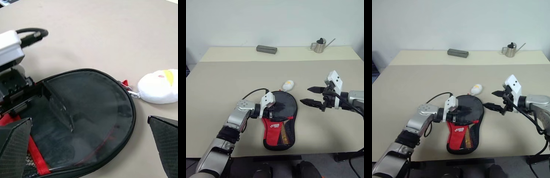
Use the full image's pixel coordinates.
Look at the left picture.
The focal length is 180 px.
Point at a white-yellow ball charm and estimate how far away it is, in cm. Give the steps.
Position in the image: (166, 85)
Edge pixels: (163, 70), (166, 103)
Size in the image = √((166 − 163)² + (103 − 70)²) = 33 px
Actual size ≈ 4.8 cm
Depth = focal length × actual size / size in the image = 180 × 4.8 / 33 = 26.2 cm
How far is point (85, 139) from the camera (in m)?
0.233
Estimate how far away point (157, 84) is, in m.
0.250
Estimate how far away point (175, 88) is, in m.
0.241
